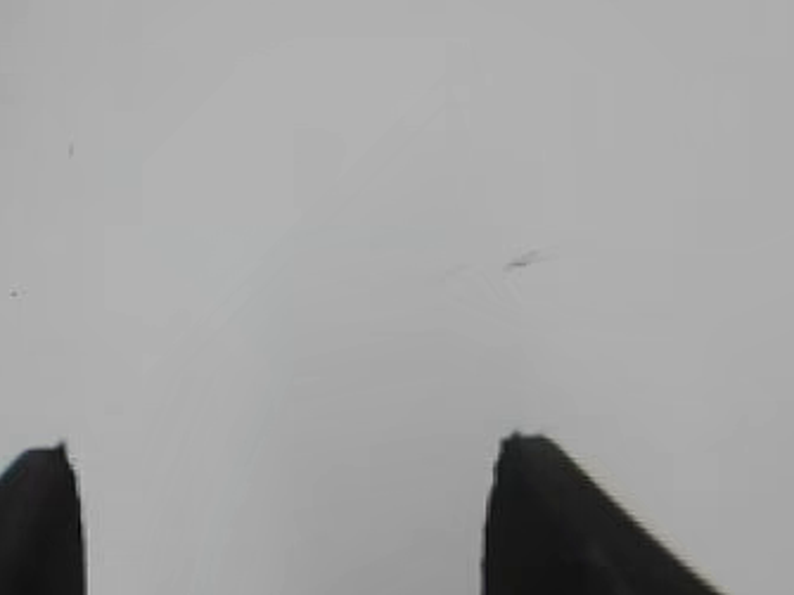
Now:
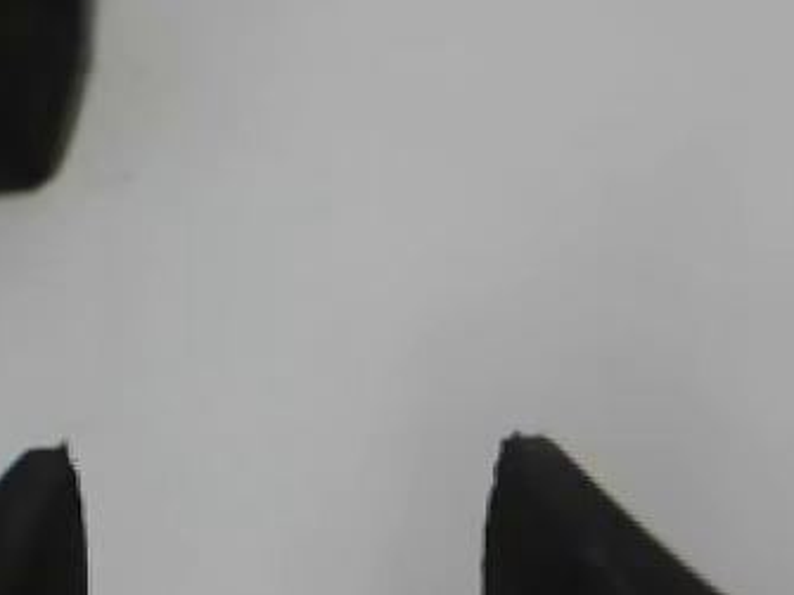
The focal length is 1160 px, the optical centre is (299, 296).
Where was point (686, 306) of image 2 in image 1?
[390, 286]
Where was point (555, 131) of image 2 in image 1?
[257, 136]
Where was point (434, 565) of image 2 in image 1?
[173, 566]
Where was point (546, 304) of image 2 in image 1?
[261, 300]
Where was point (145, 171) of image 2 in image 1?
out of view
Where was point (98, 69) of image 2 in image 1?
out of view
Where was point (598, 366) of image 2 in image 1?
[315, 352]
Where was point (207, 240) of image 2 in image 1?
out of view
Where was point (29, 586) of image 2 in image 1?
on the gripper
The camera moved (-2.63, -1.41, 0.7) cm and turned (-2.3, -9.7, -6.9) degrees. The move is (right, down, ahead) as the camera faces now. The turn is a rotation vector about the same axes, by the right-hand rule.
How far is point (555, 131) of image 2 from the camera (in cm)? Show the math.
Same point in image 1: (257, 136)
Lens distortion: small
With the camera's turn undone = (257, 136) rotated by (2.3, 9.7, 6.9) degrees = (477, 94)
Parallax in x = 477 - 555 = -78 px
Pixels from centre = 477 - 299 = 178 px
Depth = (focal length × move right - pixels from centre × move ahead) / parallax = (1160 × (-2.63) - 178 × 0.7) / (-78) = (-3050.8 - 124.6) / (-78) = -3175.4 / (-78) = 40.7 cm
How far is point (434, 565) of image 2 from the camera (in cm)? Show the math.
Same point in image 1: (173, 566)
Lens distortion: small
With the camera's turn undone = (173, 566) rotated by (2.3, 9.7, 6.9) degrees = (341, 511)
Parallax in x = 341 - 434 = -93 px
Pixels from centre = 341 - 299 = 42 px
Depth = (focal length × move right - pixels from centre × move ahead) / parallax = (1160 × (-2.63) - 42 × 0.7) / (-93) = (-3050.8 - 29.4) / (-93) = -3080.2 / (-93) = 33.1 cm
